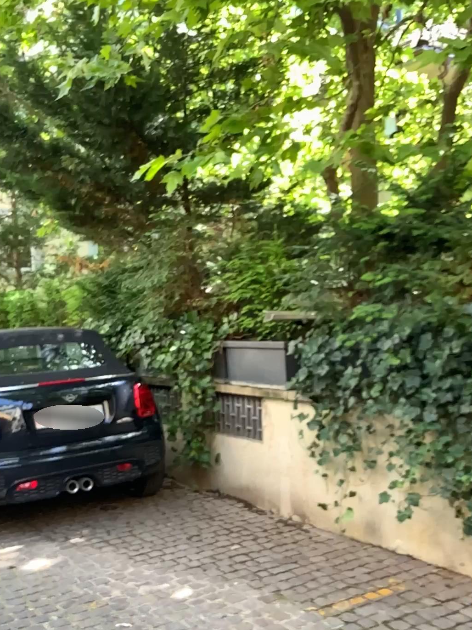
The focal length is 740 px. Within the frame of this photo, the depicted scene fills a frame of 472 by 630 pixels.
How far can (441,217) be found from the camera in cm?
408

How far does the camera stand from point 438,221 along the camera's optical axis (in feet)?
13.5

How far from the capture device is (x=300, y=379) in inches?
183

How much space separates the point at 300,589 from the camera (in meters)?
3.73

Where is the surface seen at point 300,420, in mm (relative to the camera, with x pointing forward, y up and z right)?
(4671, -671, 410)

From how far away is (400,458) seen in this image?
13.6 ft

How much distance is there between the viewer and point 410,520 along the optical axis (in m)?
4.22

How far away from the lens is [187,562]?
4.24 m

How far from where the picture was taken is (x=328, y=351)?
453cm

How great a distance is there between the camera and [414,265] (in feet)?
13.8
